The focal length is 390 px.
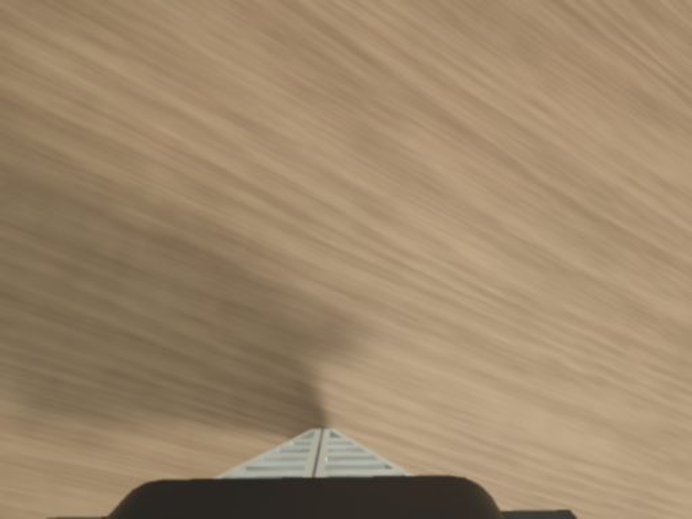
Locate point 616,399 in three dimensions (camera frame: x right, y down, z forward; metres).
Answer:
(0.131, 0.068, 0.187)

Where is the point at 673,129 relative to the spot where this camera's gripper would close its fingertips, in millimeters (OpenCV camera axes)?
(157, -128, 24)

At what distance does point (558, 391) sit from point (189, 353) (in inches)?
6.34

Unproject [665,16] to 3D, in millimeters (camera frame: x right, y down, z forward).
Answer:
(137, -104, 165)

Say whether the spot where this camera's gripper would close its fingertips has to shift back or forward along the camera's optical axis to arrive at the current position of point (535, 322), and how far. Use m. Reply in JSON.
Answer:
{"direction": "forward", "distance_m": 0.020}

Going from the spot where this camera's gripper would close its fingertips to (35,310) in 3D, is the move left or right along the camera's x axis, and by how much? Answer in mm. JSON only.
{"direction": "left", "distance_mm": 90}

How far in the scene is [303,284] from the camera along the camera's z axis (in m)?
0.143

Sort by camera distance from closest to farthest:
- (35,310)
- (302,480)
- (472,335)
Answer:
(302,480) → (35,310) → (472,335)

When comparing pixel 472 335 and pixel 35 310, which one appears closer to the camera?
pixel 35 310

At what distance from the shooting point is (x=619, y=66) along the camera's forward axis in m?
0.163

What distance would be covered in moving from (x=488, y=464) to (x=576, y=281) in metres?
0.091

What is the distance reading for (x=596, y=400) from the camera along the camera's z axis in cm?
18.4

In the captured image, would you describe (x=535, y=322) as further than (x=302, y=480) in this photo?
Yes

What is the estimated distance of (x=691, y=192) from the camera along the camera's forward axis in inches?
7.14

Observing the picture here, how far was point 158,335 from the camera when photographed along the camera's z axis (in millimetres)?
133

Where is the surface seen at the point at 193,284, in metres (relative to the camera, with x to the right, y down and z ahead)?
(-0.053, 0.009, 0.134)

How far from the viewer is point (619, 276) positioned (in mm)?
178

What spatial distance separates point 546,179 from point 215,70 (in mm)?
135

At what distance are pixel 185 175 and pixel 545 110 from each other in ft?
0.465

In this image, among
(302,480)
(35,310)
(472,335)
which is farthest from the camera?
(472,335)

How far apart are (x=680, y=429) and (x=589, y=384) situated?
0.068m

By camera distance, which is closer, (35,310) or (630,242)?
(35,310)

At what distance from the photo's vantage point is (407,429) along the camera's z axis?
0.530 feet

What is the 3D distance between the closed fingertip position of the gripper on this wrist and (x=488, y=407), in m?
0.074

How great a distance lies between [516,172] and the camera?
0.158 m

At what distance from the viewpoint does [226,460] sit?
145mm
